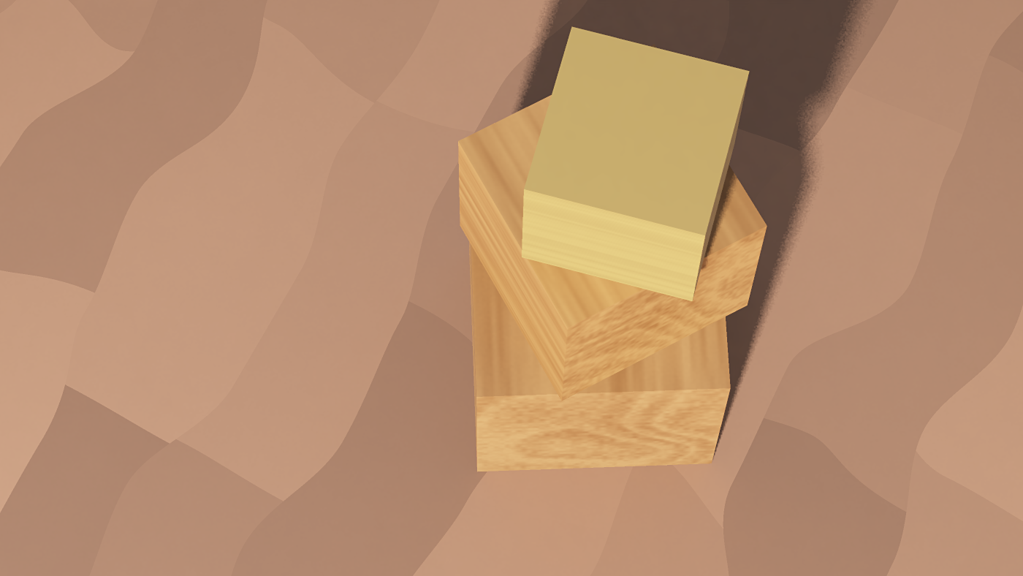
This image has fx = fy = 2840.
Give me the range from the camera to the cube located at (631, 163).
0.440 m
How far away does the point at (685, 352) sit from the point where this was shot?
0.500 m
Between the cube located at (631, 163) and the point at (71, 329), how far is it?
0.152 m
